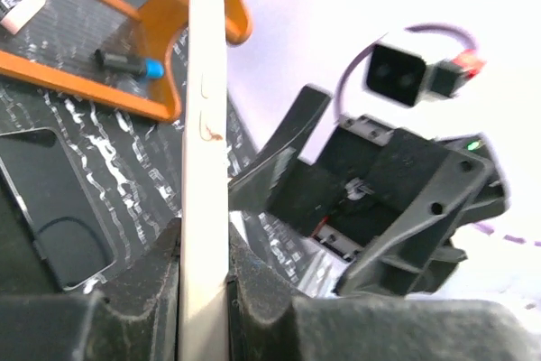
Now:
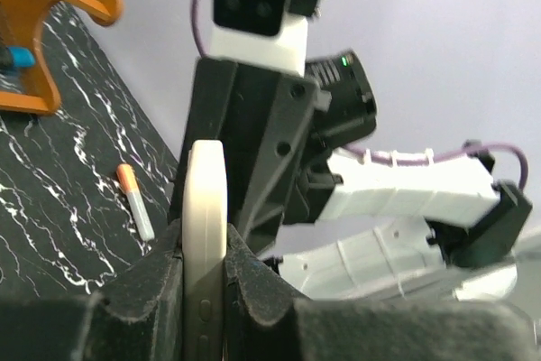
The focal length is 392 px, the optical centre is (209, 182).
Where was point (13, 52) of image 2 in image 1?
[148, 63]
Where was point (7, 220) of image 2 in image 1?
[123, 210]
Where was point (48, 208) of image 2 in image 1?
[157, 206]
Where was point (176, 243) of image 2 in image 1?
on the gripper
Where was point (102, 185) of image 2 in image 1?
hidden
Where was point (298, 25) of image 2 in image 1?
moved
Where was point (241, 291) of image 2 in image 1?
on the gripper
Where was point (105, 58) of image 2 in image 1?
hidden
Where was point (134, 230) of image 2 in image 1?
hidden
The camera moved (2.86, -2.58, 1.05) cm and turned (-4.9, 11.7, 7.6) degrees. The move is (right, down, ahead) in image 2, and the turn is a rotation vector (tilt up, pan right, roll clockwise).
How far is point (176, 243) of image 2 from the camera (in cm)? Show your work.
In image 1: it moves with the camera, so can't triangulate
Estimated depth ≈ 11.6 cm
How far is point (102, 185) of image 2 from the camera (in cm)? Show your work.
In image 1: hidden, so can't triangulate
Estimated depth ≈ 54.1 cm
